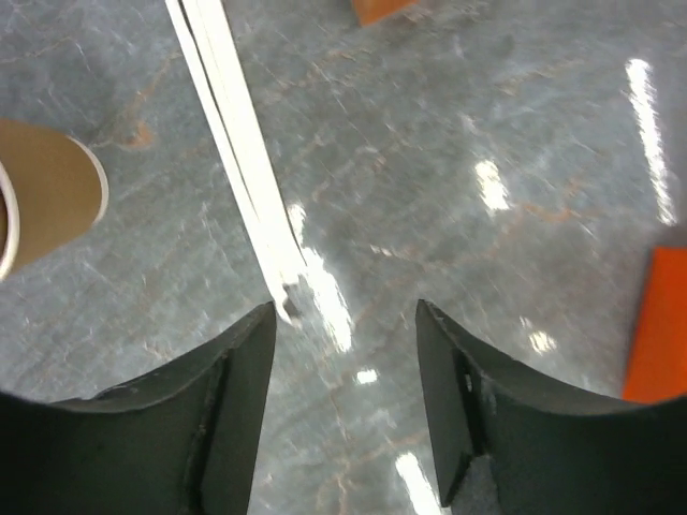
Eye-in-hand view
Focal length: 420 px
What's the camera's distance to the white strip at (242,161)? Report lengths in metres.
Around 0.247 m
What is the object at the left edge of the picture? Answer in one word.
Cup
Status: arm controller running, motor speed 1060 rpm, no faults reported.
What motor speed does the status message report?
The reported motor speed is 1060 rpm.
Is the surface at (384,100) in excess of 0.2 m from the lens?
Yes
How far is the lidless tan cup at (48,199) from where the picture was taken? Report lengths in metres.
Around 0.191 m
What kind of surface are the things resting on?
A shiny grey marbled surface
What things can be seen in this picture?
A tan cup, long white strips, two orange objects partly in view, and two black gripper fingers.
